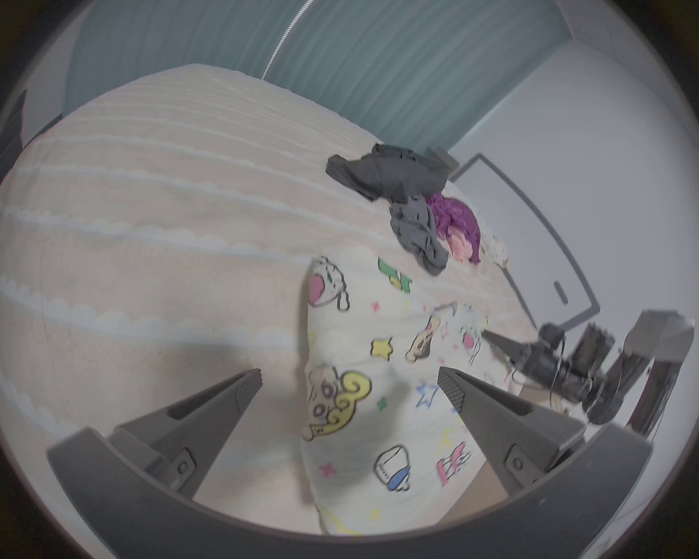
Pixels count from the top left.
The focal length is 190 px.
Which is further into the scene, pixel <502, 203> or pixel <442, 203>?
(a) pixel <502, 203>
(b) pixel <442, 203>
a
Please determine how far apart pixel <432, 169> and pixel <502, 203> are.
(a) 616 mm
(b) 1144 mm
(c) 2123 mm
b
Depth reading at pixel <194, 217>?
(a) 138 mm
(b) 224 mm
a
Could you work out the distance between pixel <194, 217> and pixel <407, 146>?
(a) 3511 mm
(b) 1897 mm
b
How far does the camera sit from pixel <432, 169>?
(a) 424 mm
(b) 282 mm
a
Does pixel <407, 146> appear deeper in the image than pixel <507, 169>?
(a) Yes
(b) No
a
